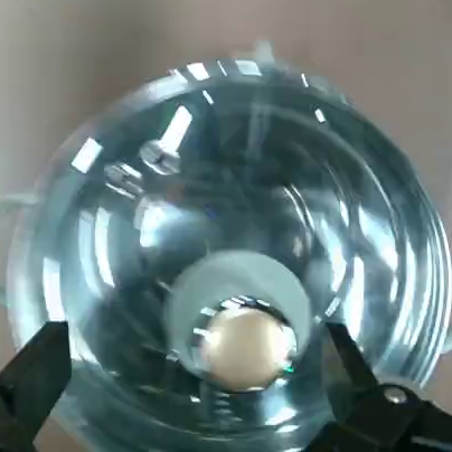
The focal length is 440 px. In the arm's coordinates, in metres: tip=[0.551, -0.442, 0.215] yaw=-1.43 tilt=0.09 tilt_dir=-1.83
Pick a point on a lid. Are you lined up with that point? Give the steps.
Lid: at (232, 214)
Where the gripper would land: (198, 296)
Error right in the image ≈ 0.023 m
Error up in the image ≈ 0.014 m
Image right, in the arm's axes = (cos(yaw), sin(yaw)) = (cos(-1.43), sin(-1.43)) = (0.140, -0.990)
Image up, in the arm's axes = (-sin(yaw), cos(yaw)) = (0.990, 0.140)
Move = error right × image right + error up × image up = 0.023 × (0.140, -0.990) + 0.014 × (0.990, 0.140) = (0.017, -0.021) m
New position = tip + move = (0.551, -0.442) + (0.017, -0.021) = (0.568, -0.463) m
Length of the move = √(0.017² + (-0.021)²) = 0.027 m
Lined up (within 0.02 m)? 0.027 ≥ 0.02, so no
